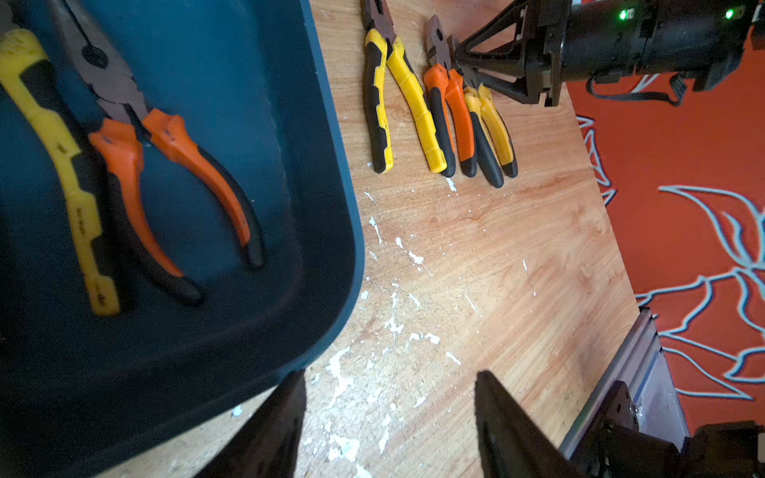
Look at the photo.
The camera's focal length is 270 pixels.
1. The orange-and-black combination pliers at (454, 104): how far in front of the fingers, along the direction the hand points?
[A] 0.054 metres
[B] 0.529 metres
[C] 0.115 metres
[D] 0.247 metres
[D] 0.247 metres
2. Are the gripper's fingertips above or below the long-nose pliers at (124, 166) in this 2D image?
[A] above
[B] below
[B] below
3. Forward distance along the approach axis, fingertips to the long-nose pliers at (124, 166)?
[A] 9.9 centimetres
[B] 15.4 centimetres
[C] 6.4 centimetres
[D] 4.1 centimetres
[C] 6.4 centimetres
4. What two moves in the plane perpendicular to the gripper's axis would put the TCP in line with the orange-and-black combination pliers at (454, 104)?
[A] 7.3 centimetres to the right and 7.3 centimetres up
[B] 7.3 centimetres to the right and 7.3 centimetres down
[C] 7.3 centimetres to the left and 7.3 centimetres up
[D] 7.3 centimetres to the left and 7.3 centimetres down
[A] 7.3 centimetres to the right and 7.3 centimetres up
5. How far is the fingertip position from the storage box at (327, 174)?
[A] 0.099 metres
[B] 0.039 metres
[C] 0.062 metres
[A] 0.099 metres
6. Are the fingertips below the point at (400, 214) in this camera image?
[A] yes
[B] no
[A] yes
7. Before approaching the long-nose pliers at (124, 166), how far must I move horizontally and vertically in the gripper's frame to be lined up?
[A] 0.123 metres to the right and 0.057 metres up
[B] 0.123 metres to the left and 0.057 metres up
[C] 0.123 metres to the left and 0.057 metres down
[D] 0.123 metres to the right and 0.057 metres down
[B] 0.123 metres to the left and 0.057 metres up
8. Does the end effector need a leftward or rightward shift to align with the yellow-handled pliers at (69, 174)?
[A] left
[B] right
[A] left
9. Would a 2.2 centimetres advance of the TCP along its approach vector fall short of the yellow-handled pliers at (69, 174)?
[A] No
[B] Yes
[B] Yes
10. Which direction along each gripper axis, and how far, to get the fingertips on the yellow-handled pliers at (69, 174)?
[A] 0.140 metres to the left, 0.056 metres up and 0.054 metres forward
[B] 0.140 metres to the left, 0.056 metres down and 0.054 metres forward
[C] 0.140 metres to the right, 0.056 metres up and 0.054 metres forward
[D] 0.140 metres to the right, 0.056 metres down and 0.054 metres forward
[A] 0.140 metres to the left, 0.056 metres up and 0.054 metres forward
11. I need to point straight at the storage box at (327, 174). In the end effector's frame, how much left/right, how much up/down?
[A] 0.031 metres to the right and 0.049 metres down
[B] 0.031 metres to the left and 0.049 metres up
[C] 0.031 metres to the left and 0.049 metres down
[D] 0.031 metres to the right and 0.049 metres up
[B] 0.031 metres to the left and 0.049 metres up
